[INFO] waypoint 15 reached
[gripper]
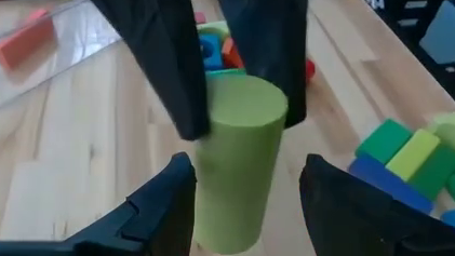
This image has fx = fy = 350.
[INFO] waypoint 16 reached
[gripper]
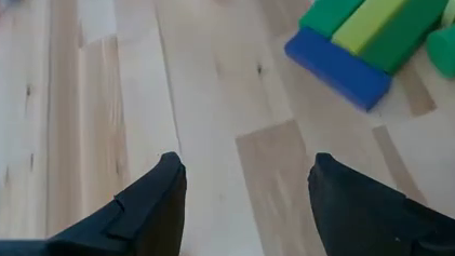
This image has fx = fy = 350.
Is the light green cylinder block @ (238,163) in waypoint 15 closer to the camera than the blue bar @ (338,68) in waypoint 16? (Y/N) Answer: Y
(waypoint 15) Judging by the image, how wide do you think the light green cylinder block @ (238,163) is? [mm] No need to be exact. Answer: 25 mm
